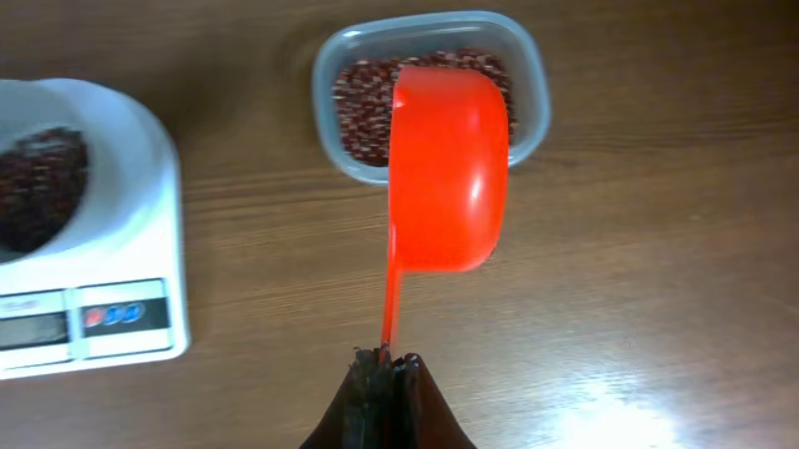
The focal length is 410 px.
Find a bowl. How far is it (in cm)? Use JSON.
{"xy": [415, 35], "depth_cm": 29.9}
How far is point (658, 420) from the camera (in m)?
0.33
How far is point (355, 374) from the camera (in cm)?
7.9
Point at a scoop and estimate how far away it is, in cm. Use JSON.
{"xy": [447, 162], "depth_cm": 9.1}
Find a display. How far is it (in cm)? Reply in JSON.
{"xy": [40, 329], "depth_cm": 30.2}
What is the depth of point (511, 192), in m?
0.35
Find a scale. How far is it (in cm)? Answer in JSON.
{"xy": [93, 294], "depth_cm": 30.4}
